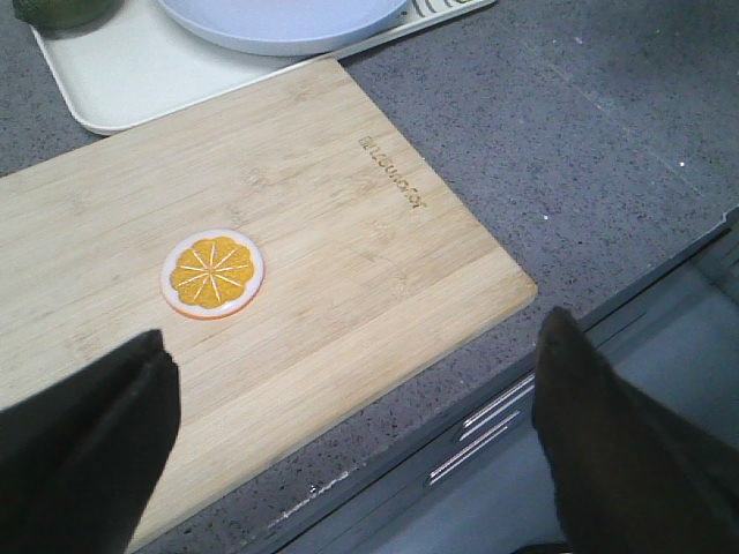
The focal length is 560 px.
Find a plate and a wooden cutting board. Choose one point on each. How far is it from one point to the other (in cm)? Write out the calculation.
Plate: pixel (273, 28), depth ≈ 46.5 cm
Wooden cutting board: pixel (386, 276), depth ≈ 33.1 cm
Difference in the image plane ≈ 21.6 cm
Depth difference = 46.5 − 33.1 = 13.4 cm
Total distance = √(difference in the image plane² + depth difference²) = √(21.6² + 13.4²) = 25.4 cm
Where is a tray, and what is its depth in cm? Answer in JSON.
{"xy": [124, 72], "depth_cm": 42.9}
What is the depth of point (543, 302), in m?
0.338
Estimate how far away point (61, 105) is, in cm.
41.0
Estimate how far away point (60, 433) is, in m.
0.072
